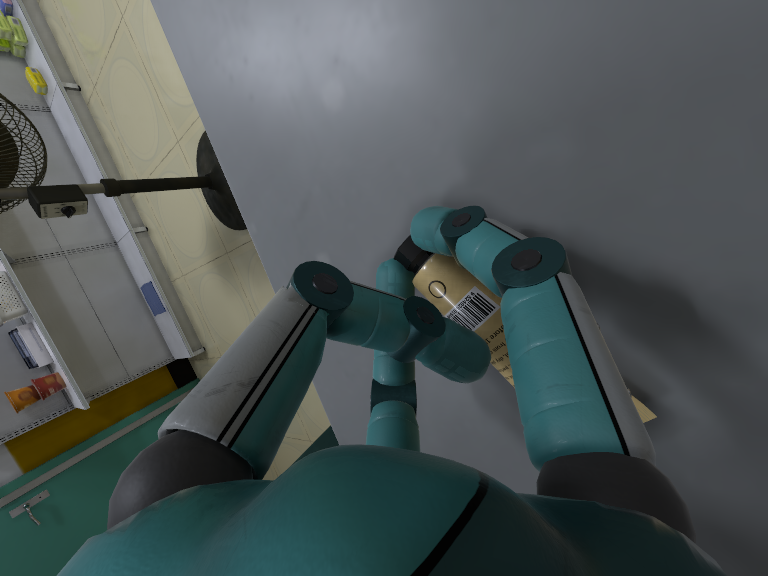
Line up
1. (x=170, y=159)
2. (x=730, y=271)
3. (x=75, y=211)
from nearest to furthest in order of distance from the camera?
(x=730, y=271) → (x=75, y=211) → (x=170, y=159)

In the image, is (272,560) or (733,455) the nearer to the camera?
(272,560)

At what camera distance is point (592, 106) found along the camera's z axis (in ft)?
0.35

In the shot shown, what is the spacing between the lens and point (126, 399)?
84.21 inches

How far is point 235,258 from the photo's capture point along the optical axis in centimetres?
166.2

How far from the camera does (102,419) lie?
2.03 meters

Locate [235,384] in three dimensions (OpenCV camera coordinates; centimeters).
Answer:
(-2.7, 1.8, 5.8)

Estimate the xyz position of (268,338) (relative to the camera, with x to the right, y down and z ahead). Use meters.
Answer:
(-0.025, 0.011, 0.067)

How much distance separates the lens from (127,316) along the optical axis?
2156 millimetres

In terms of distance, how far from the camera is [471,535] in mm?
24

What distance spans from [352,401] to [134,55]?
2.18m

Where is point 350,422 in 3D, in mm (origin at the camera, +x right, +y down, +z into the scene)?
(-26, 103, 240)

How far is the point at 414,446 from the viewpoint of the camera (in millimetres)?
110

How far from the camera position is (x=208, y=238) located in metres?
1.74

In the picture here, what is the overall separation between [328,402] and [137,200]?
2472 millimetres

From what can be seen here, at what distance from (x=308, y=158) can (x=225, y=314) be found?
1.99 metres

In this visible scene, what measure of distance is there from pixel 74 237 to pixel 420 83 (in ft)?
9.09

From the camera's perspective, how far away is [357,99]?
0.15 m

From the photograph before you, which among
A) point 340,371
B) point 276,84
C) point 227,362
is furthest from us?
point 340,371

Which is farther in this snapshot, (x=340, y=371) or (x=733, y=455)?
(x=340, y=371)

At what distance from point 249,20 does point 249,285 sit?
5.404 ft

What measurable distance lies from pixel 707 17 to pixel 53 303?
276.6 centimetres
